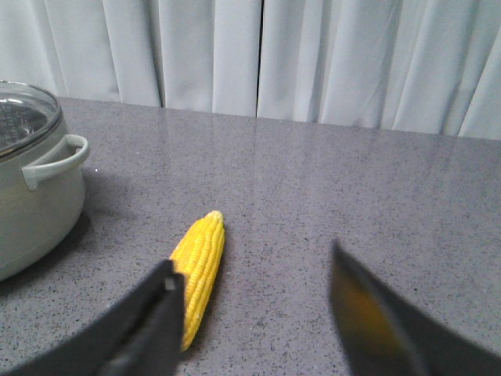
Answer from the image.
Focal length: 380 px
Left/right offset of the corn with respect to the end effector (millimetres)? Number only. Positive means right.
-53

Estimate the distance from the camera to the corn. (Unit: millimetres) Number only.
371

